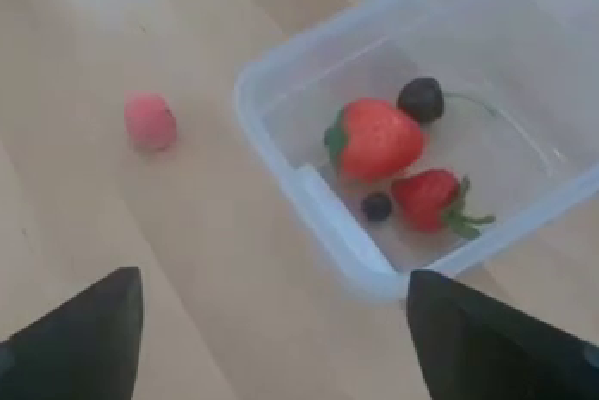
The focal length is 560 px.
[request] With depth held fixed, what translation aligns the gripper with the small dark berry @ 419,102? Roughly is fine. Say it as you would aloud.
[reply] right by ninety-three millimetres, up by one millimetre
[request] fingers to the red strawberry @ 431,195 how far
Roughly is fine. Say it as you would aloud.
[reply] two hundred millimetres
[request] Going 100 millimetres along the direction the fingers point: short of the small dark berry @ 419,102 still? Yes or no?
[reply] yes
